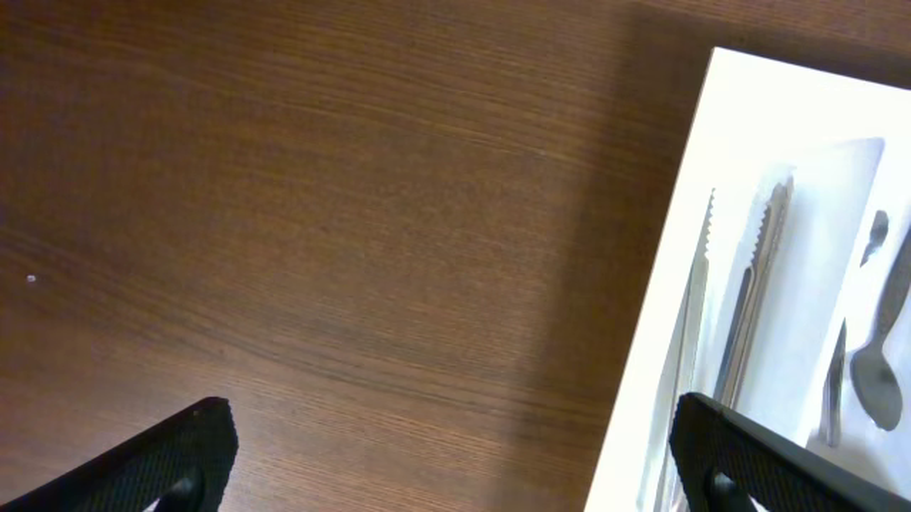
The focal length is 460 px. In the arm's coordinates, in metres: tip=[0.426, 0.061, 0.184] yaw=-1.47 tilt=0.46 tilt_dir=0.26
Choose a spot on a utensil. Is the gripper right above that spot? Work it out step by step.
Utensil: at (757, 272)
Spot straight below the gripper: (478, 310)
Gap right in the picture ≈ 0.165 m
Gap up in the picture ≈ 0.027 m
Picture right, in the arm's axes = (cos(yaw), sin(yaw)) = (cos(-1.47), sin(-1.47)) = (0.101, -0.995)
Picture up, in the arm's axes = (-sin(yaw), cos(yaw)) = (0.995, 0.101)
Move = gap right * picture right + gap up * picture up = 0.165 * (0.101, -0.995) + 0.027 * (0.995, 0.101) = (0.044, -0.161) m
New position = tip + move = (0.426, 0.061) + (0.044, -0.161) = (0.470, -0.100) m
Length of the move = sqrt(0.044^2 + (-0.161)^2) = 0.167 m
Lined up (within 0.02 m)? 0.167 >= 0.02, so no
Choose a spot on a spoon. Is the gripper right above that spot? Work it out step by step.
Spoon: at (874, 379)
Spot straight below the gripper: (478, 310)
Gap right in the picture ≈ 0.232 m
Gap up in the picture ≈ -0.035 m
Picture right, in the arm's axes = (cos(yaw), sin(yaw)) = (cos(-1.47), sin(-1.47)) = (0.101, -0.995)
Picture up, in the arm's axes = (-sin(yaw), cos(yaw)) = (0.995, 0.101)
Move = gap right * picture right + gap up * picture up = 0.232 * (0.101, -0.995) + (-0.035) * (0.995, 0.101) = (-0.011, -0.234) m
New position = tip + move = (0.426, 0.061) + (-0.011, -0.234) = (0.415, -0.173) m
Length of the move = sqrt((-0.011)^2 + (-0.234)^2) = 0.234 m
Lined up (within 0.02 m)? 0.234 >= 0.02, so no
